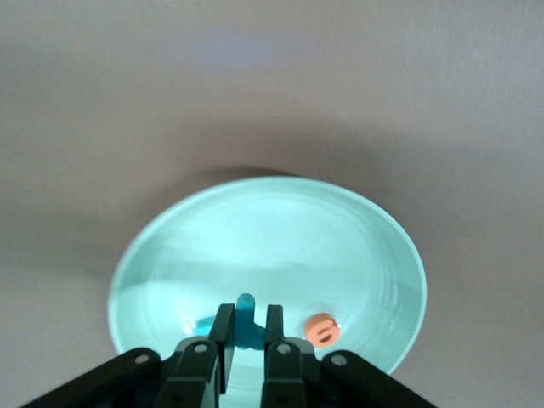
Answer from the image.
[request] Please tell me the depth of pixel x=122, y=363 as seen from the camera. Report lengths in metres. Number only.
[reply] 0.108
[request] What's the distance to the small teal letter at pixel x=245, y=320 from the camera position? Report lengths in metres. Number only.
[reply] 0.155
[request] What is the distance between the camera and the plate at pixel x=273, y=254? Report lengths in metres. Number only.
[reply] 0.212
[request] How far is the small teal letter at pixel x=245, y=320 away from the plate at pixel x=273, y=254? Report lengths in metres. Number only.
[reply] 0.063
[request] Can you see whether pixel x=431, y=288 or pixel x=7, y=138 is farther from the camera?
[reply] pixel x=431, y=288
